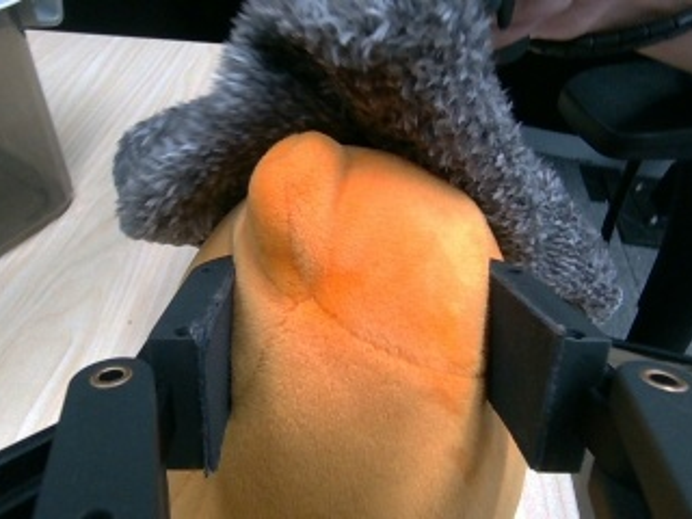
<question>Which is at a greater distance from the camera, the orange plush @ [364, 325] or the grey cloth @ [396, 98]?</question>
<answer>The grey cloth</answer>
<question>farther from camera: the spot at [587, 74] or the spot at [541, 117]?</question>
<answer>The spot at [541, 117]</answer>
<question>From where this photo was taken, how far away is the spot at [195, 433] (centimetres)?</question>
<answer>~7.0 centimetres</answer>
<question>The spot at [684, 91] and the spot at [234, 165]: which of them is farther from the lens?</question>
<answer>The spot at [684, 91]</answer>
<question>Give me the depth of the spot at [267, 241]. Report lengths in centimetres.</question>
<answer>~8.4 centimetres</answer>
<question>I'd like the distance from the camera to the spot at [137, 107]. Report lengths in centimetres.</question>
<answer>~36.2 centimetres</answer>
